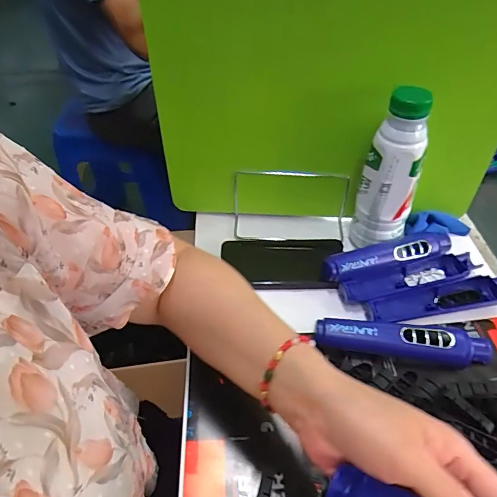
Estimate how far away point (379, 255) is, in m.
0.474
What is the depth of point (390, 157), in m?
0.430
